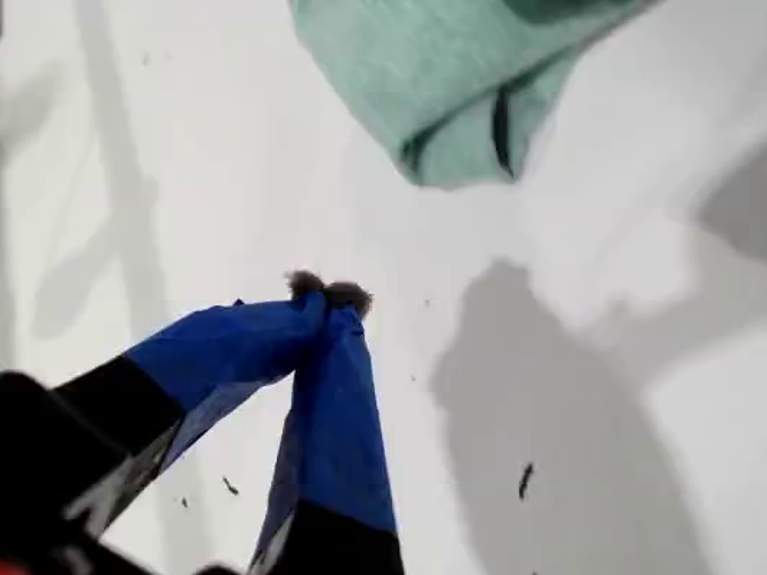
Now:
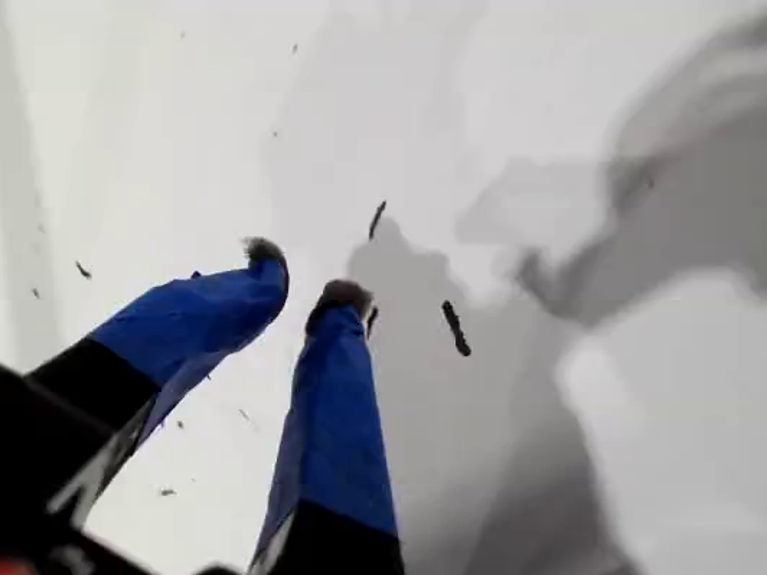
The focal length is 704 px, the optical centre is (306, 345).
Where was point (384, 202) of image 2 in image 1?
[529, 465]
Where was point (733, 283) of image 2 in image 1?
out of view
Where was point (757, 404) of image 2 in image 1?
out of view
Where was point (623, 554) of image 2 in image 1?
out of view
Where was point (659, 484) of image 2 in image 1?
out of view
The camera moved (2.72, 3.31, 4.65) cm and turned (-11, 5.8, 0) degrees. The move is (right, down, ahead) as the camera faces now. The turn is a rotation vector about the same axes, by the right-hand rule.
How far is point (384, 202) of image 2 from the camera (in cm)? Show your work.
Match in image 1: (529, 465)
Lens distortion: small
With the camera's turn undone = (529, 465) rotated by (11, -5.8, 0) degrees = (450, 327)
Disparity in y = 327 − 202 = 125 px
Pixels from centre = 327 − 345 = -18 px
Depth = (focal length × move down − pixels from centre × move ahead) / disparity = (704 × 3.31 − (-18) × 4.65) / 125 = (2330.24 − (-83.7)) / 125 = 2413.94 / 125 = 19.3 cm
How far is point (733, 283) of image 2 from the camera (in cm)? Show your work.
Match in image 1: out of view, so can't triangulate
Depth by eye ≈ 15.5 cm
